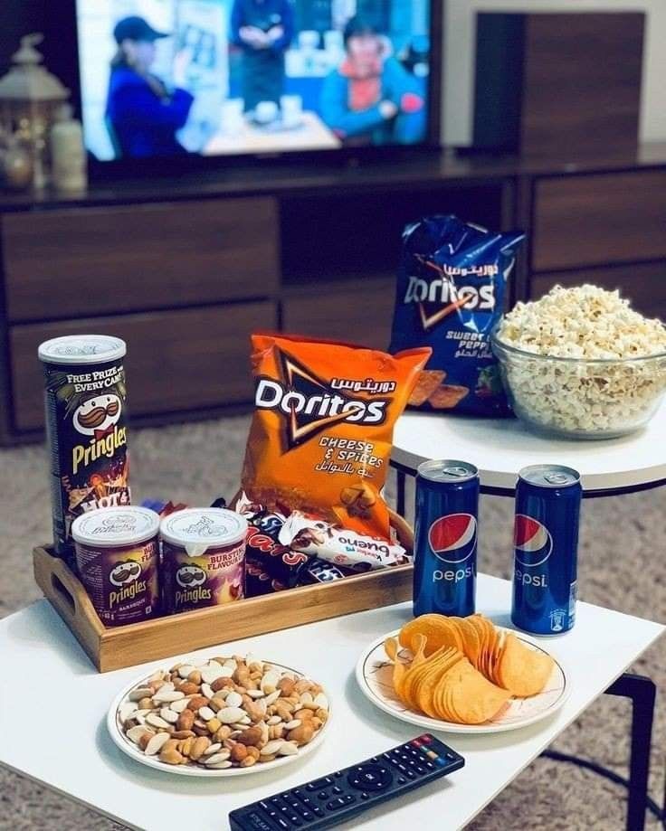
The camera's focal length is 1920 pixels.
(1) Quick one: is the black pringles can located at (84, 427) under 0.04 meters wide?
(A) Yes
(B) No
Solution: B
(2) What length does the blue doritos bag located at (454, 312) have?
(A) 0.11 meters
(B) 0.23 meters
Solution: B
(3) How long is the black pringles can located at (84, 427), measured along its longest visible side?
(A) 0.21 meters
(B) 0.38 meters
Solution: A
